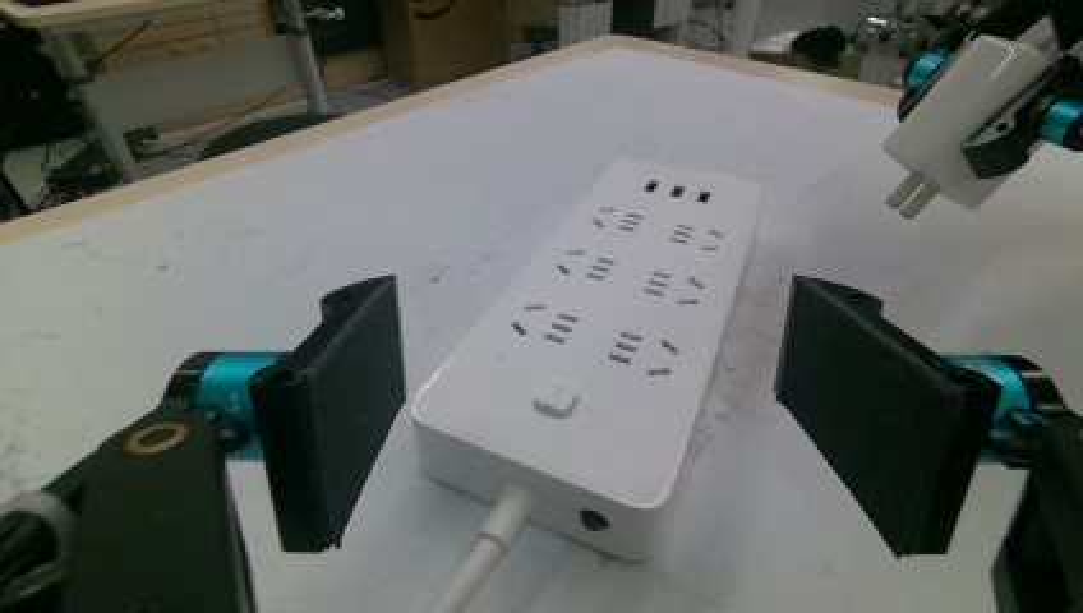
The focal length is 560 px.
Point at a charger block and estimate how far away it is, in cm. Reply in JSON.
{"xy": [555, 409], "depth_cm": 17.5}
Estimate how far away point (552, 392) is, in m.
0.18
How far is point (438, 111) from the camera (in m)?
0.47
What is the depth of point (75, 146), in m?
2.00
